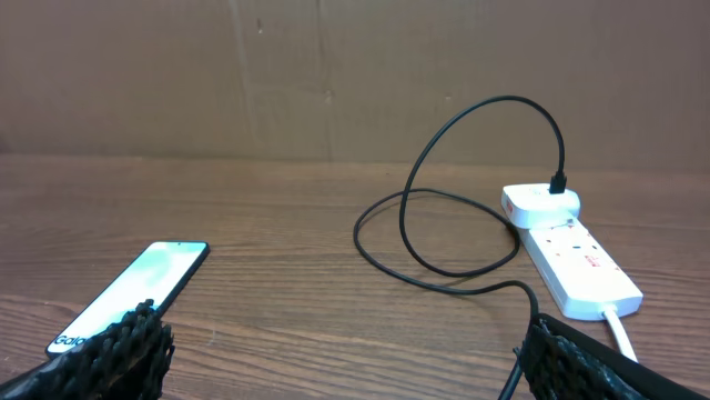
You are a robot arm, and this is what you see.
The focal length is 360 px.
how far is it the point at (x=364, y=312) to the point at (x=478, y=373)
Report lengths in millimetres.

About 106 millimetres apart.

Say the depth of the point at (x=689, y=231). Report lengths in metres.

Its depth is about 0.404 metres.

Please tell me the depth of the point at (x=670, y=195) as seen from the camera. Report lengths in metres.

0.477 metres from the camera.

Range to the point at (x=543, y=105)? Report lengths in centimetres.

Roughly 53.5 centimetres.

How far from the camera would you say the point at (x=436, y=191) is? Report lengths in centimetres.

It's about 51.6 centimetres away.

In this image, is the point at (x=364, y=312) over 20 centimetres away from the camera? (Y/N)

Y

